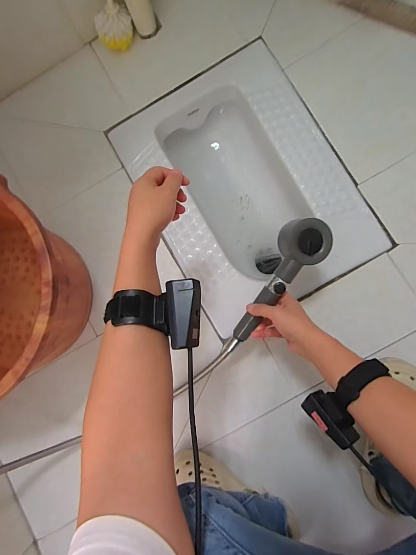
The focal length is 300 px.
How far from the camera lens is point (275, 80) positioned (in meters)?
0.659

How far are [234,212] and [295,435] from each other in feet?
1.728

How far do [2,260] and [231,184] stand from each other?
0.550 meters

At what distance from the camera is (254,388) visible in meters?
0.610

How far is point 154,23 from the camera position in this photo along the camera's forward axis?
680 mm

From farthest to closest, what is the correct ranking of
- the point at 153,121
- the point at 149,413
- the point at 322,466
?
the point at 153,121 → the point at 322,466 → the point at 149,413

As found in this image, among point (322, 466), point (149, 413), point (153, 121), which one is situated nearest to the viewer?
point (149, 413)

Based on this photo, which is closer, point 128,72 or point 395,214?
point 395,214

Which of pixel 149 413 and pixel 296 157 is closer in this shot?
pixel 149 413

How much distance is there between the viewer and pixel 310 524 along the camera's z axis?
0.572 metres

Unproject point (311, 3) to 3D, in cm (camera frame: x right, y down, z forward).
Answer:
(22.8, -60.7, 66.3)

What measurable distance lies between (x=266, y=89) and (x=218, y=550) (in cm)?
77.7

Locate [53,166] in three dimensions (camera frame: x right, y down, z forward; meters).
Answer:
(-0.358, -0.257, 0.692)

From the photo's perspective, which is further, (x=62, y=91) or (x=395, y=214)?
(x=62, y=91)

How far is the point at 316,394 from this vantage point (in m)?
0.396

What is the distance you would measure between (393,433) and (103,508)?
0.282 m

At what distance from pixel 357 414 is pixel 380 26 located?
2.526ft

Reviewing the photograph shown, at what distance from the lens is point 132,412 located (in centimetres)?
26.0

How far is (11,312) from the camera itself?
619 millimetres

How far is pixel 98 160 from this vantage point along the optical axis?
2.230 feet

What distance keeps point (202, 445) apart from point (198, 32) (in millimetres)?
909

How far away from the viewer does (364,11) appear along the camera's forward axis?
2.068 ft

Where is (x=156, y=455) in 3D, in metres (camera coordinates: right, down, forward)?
(-0.043, 0.149, 0.251)
